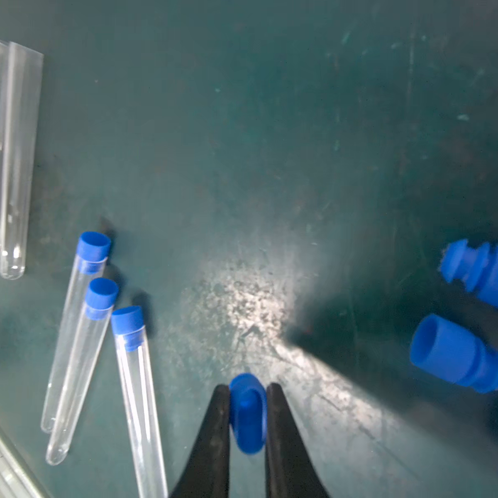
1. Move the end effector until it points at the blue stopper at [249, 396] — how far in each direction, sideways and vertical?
0.1 centimetres right; 1.0 centimetres up
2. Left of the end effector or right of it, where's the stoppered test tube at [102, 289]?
left
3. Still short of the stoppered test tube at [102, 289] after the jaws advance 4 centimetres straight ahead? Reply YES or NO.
YES
